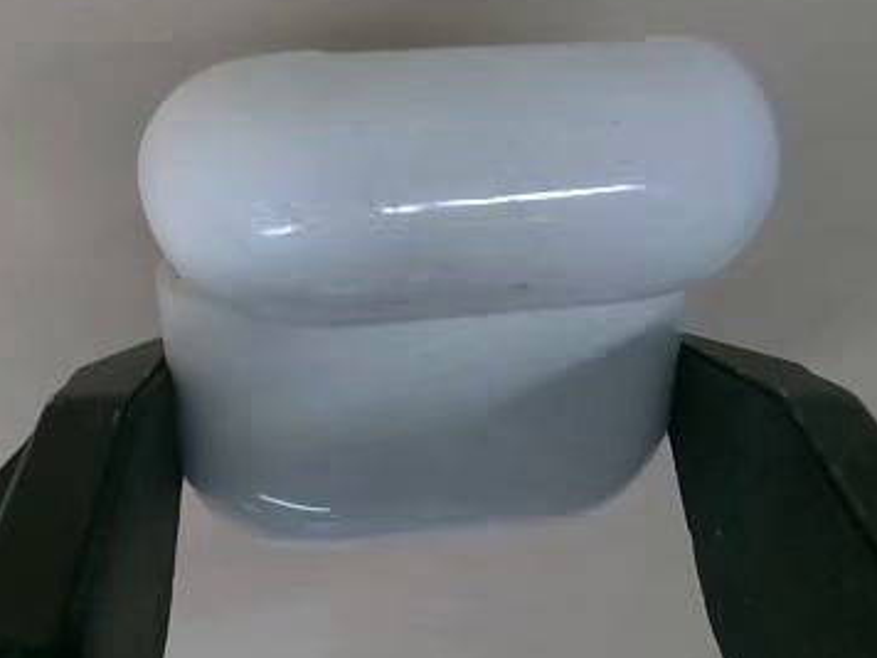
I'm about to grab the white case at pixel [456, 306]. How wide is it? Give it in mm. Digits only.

47

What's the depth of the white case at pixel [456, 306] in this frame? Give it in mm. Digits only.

81

